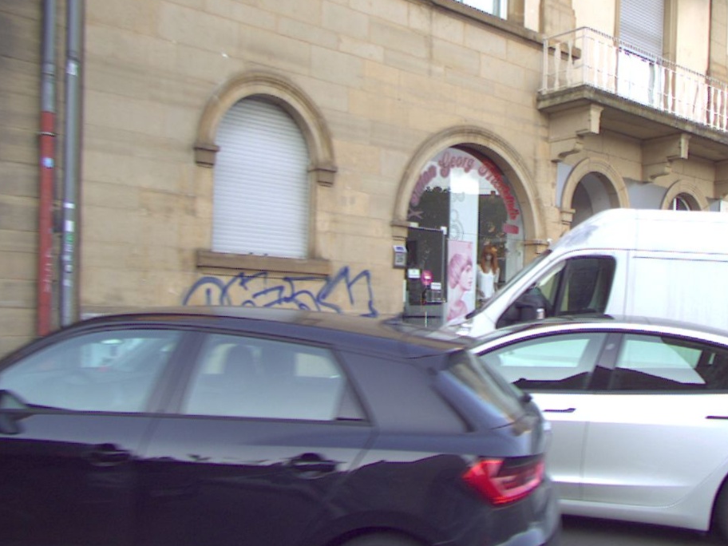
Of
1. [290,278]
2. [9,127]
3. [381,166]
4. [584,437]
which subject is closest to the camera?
[584,437]

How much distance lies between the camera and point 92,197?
27.4 ft

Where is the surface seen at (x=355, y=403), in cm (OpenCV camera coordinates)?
(-3, 51, 322)

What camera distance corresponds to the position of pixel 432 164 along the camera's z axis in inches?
453

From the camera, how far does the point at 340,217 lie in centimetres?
1022

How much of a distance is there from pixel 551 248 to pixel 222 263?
3.74m

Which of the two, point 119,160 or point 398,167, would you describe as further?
point 398,167

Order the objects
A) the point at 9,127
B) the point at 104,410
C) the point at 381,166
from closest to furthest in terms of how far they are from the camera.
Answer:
the point at 104,410, the point at 9,127, the point at 381,166

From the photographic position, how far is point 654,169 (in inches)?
554

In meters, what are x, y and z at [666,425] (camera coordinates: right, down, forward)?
(1.91, 0.93, 4.86)

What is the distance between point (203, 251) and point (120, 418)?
5.77 m

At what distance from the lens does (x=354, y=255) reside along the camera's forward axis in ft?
33.9

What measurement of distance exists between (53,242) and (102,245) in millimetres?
480

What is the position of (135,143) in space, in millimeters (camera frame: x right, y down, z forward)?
(-2414, -1309, 8664)

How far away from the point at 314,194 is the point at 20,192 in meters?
3.47

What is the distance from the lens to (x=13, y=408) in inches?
135

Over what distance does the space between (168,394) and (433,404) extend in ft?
3.71

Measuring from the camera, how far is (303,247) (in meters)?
10.1

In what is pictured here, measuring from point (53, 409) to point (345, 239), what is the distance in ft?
22.9

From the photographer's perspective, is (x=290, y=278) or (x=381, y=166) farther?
(x=381, y=166)

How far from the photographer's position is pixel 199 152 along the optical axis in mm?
9068

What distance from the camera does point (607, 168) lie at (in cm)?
1359

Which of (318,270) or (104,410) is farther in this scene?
(318,270)
